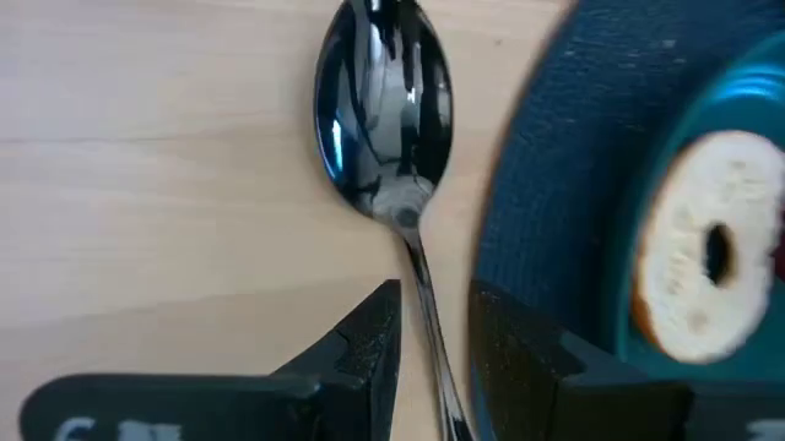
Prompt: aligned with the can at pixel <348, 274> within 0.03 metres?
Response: I don't see the can anywhere in the frame.

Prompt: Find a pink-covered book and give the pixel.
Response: I can't see the pink-covered book here.

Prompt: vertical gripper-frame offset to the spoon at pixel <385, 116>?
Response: 0.045 metres up

